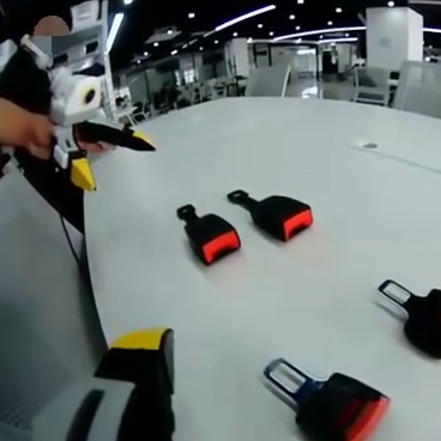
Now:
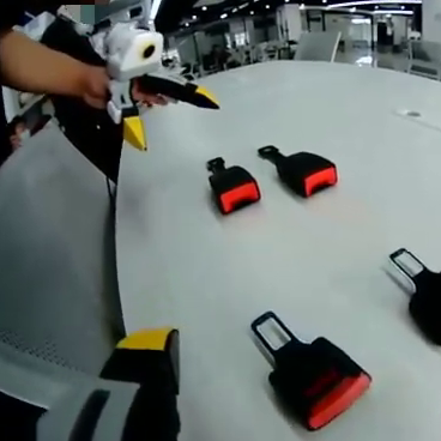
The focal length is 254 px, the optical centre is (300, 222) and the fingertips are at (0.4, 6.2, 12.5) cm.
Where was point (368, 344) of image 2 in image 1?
[375, 371]
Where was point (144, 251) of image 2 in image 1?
[129, 308]
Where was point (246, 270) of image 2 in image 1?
[242, 319]
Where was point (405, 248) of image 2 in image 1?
[391, 279]
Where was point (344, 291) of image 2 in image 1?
[340, 327]
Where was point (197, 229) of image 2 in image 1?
[181, 282]
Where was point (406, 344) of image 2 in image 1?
[409, 364]
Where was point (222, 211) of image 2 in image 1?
[204, 262]
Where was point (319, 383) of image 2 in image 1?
[346, 414]
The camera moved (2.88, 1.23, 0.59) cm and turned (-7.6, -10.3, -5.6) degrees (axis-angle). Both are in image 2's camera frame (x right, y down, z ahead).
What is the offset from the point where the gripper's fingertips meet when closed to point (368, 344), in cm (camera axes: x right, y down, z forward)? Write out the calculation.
Same point in image 1: (375, 371)
Lens distortion: significant, but it mostly cancels in the depth
Corrected for the turn = (375, 371) rotated by (7.6, 10.3, 5.6) degrees = (407, 345)
Parallax in x = 407 - 368 = 39 px
Pixels from centre = 407 - 300 = 107 px
Depth = (focal length · move right - pixels from centre · move ahead) / parallax = (254 · 2.88 - 107 · 0.59) / 39 = (731.52 - 63.13) / 39 = 668.39 / 39 = 17.1 cm
Right of the camera ≈ 5.1 cm
Down from the camera ≈ 9.2 cm
From the fingertips = (right, down, depth) - fingertips = (5.1, 9.2, 17.1) - (0.4, 6.2, 12.5) = (4.7, 3.0, 4.6) cm
Between the fingers? no
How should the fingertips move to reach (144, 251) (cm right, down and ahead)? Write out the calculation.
Same point in image 1: (129, 308)
Lens distortion: too large to triangulate
Estimated depth ≈ 25.4 cm
Right of the camera ≈ -18.2 cm
Down from the camera ≈ 3.4 cm
From the fingertips = (right, down, depth) - fingertips = (-18.2, 3.4, 25.4) - (0.4, 6.2, 12.5) = (-18.6, -2.8, 12.9) cm
Between the fingers? no
